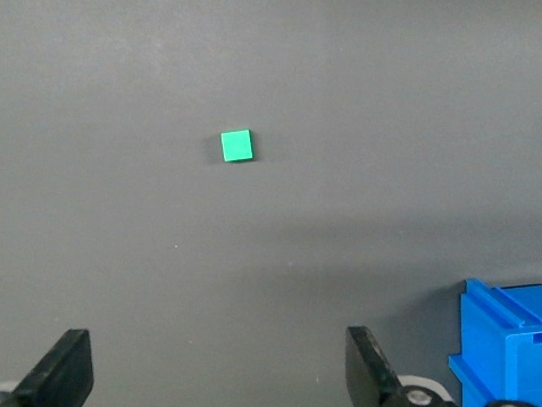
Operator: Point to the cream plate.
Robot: There isn't a cream plate in this view.
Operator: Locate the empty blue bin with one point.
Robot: (x=534, y=370)
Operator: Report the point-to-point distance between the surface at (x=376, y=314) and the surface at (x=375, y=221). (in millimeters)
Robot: ~136 millimetres.
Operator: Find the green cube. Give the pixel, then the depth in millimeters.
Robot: (x=235, y=147), 559 millimetres
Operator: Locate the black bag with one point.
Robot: This photo doesn't show any black bag.
